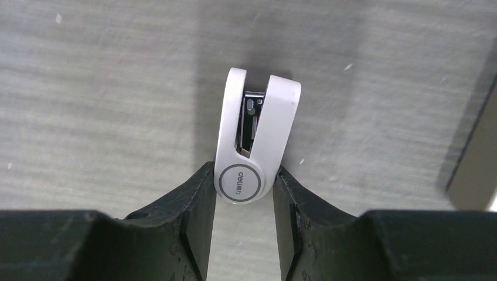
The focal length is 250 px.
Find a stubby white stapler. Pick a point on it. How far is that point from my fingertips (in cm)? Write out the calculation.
Where the fingertips would meet: at (244, 170), depth ≈ 14.9 cm
Stubby white stapler: at (256, 126), depth ≈ 12.3 cm
Ahead = object depth - fingertip depth = 12.3 - 14.9 = -2.6 cm
Right of the fingertips ≈ 0.6 cm
Down from the fingertips ≈ -2.4 cm
Straight-line distance = √(ahead² + right² + down²) = √((-2.6)² + 0.6² + (-2.4)²) = 3.6 cm
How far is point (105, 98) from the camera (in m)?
0.144
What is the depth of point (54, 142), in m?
0.154
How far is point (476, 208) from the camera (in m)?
0.129
